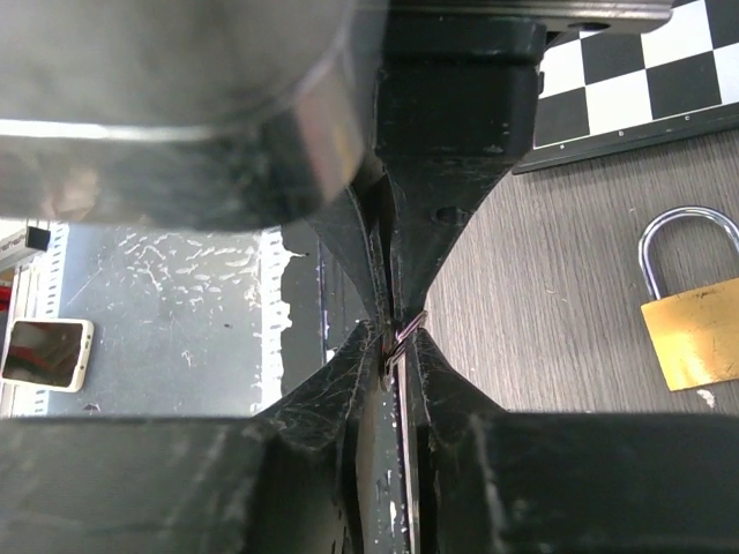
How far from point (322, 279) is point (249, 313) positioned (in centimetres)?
8.3

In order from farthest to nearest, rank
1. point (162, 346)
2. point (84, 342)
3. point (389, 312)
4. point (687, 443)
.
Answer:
point (84, 342)
point (162, 346)
point (389, 312)
point (687, 443)

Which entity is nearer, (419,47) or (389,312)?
(419,47)

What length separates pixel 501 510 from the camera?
3.1 cm

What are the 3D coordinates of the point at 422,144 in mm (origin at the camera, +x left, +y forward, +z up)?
(-8, 72, 19)

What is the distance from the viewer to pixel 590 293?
0.303m

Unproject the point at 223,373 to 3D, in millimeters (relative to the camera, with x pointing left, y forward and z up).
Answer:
(130, 457, -87)

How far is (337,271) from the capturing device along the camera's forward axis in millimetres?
412

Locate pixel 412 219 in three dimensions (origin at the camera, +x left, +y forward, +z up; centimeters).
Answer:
(-1.0, 11.0, 1.3)

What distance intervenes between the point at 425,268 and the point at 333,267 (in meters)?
0.288

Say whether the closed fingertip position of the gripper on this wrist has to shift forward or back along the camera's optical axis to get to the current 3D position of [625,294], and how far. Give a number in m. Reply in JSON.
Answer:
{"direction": "forward", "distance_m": 0.142}

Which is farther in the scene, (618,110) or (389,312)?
(618,110)

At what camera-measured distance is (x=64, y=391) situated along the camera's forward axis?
1.859ft

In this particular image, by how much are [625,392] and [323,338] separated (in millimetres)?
224

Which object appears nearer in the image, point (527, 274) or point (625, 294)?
point (625, 294)

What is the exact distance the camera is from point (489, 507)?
0.106ft

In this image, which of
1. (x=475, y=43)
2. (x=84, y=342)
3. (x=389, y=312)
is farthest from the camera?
(x=84, y=342)

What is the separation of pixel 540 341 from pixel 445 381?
0.236 meters

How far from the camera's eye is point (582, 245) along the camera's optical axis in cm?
31.1

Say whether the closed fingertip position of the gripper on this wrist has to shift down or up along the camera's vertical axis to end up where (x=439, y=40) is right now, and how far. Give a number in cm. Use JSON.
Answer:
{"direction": "up", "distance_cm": 4.9}

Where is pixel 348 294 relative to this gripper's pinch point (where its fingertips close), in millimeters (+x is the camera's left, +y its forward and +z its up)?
(23, 252, 3)

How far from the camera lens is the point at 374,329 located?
14.8 cm

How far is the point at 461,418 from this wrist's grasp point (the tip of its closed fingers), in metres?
0.071

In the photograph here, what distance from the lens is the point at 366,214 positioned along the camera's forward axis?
0.115 m

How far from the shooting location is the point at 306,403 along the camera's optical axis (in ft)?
0.286

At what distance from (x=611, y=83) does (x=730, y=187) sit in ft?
0.310

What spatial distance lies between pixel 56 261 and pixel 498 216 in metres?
0.581
